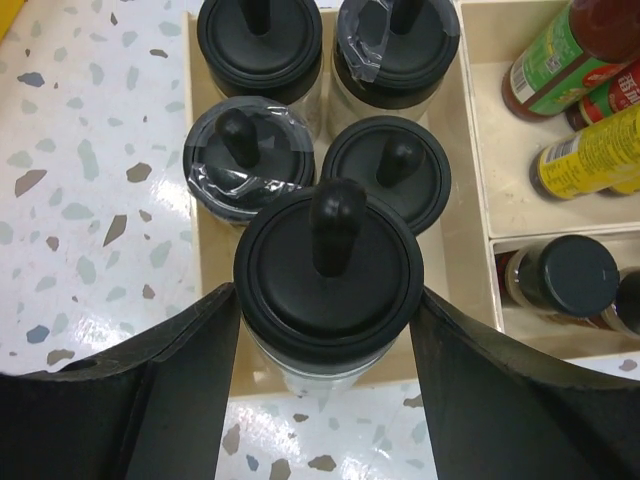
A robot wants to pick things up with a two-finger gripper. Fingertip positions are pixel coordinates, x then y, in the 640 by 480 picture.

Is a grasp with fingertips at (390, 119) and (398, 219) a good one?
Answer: Yes

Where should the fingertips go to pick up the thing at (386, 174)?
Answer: [[357, 144], [427, 193]]

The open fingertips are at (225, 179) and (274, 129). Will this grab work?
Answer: Yes

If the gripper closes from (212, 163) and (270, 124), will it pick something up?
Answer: Yes

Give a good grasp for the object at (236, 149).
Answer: [[208, 167], [282, 130]]

